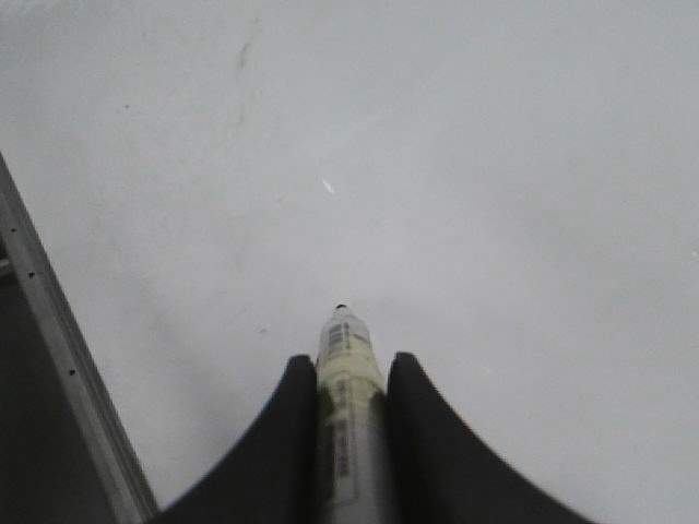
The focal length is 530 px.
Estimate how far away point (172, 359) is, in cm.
23.5
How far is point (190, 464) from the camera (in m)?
0.221
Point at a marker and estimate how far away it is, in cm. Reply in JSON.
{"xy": [355, 491], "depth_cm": 7.7}
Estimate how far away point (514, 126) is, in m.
0.182
